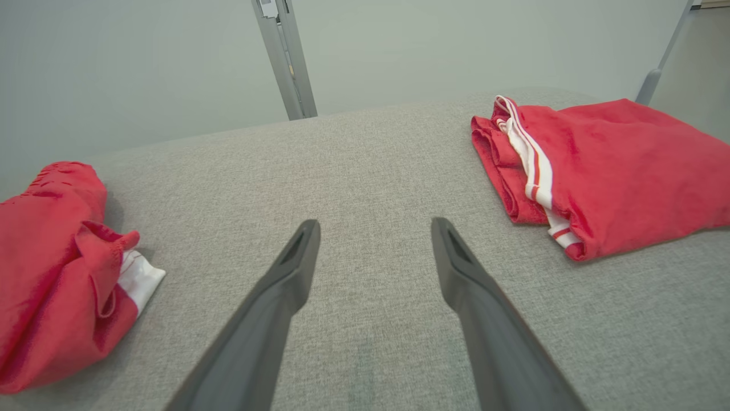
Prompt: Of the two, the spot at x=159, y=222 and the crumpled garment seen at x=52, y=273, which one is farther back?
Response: The spot at x=159, y=222.

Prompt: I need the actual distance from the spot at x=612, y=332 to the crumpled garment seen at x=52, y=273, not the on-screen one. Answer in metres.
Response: ~0.311 m.

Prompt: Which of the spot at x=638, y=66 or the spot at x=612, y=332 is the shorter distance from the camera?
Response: The spot at x=612, y=332.

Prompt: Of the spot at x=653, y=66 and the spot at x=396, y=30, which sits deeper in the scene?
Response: The spot at x=653, y=66.

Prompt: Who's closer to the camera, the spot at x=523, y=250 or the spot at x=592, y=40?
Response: The spot at x=523, y=250.

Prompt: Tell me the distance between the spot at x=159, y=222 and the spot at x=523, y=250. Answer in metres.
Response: ~0.292 m.

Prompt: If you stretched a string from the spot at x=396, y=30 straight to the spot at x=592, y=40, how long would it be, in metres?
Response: ~0.496 m.

